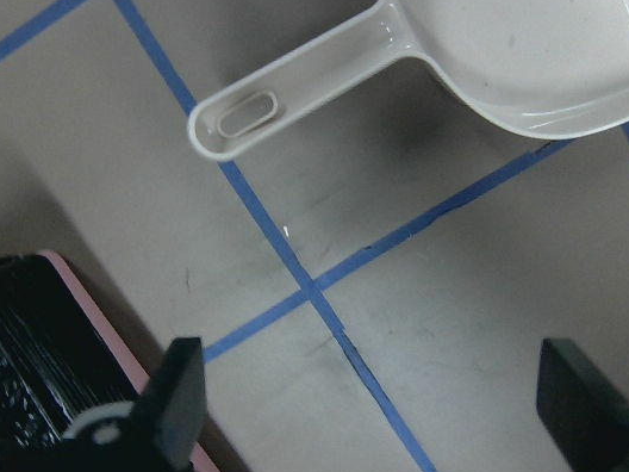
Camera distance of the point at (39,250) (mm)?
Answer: Approximately 381 mm
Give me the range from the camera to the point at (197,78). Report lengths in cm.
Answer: Approximately 36.3 cm
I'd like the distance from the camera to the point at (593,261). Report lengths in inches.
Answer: Approximately 14.9 in
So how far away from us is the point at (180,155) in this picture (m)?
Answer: Approximately 0.371 m
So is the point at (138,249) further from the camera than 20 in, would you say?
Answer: Nope
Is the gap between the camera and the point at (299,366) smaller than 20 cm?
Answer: Nope
